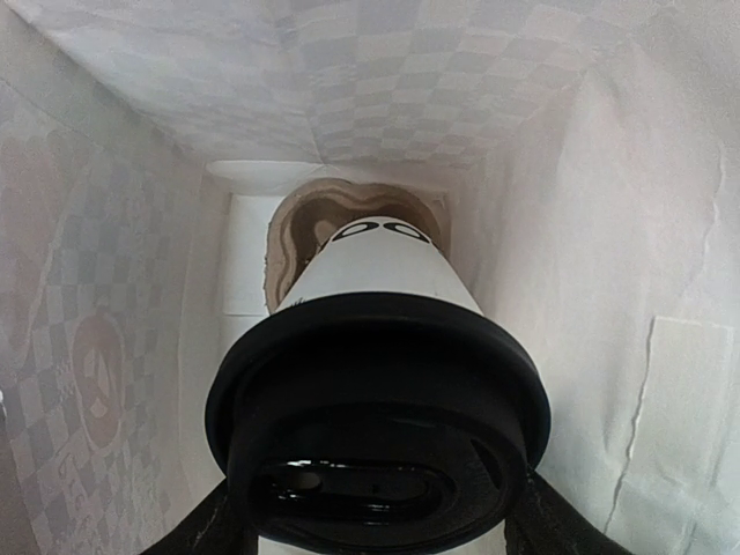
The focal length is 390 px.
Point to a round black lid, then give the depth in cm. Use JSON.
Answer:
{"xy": [377, 416], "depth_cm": 6.2}

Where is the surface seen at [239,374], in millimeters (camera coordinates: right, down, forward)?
(-27, 18, 73)

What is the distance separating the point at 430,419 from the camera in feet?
0.202

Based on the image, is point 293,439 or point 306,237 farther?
point 306,237

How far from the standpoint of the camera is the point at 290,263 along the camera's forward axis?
0.723ft

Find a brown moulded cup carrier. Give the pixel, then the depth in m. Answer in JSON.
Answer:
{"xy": [295, 224], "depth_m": 0.215}

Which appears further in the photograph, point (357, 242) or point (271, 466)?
point (357, 242)

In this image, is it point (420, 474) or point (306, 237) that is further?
point (306, 237)

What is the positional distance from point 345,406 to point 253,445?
19 mm

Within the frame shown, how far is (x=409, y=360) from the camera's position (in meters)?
0.067

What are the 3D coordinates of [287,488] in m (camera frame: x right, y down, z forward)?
(-0.019, 0.043, 0.073)

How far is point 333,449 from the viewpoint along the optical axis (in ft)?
0.214

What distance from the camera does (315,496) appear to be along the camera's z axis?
0.243 ft

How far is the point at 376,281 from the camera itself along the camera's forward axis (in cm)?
8.6

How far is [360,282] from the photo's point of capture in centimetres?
8.6

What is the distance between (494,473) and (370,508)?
1.08 inches

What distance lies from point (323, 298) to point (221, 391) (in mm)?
30

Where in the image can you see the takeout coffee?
[377,289]

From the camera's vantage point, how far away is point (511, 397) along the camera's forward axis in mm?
74
